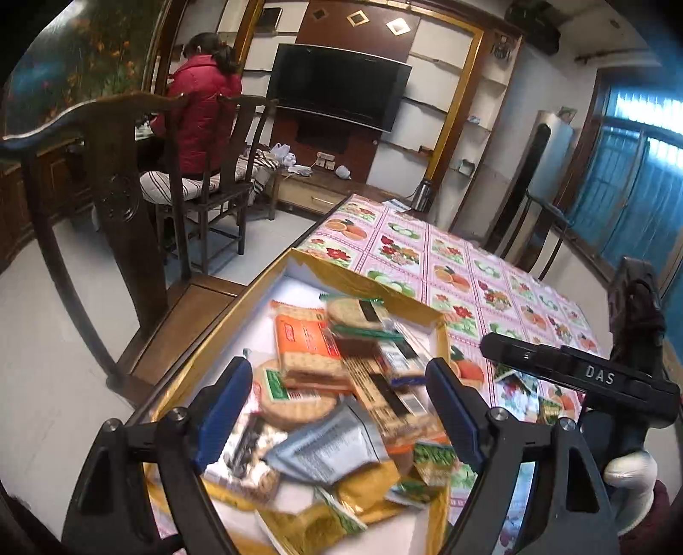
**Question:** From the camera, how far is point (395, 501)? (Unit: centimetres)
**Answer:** Roughly 14.8 cm.

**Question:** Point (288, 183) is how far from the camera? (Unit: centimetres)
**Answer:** Roughly 209.3 cm.

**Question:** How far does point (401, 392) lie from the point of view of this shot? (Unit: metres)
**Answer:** Roughly 0.222 m.

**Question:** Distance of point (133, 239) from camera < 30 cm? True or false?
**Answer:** False.

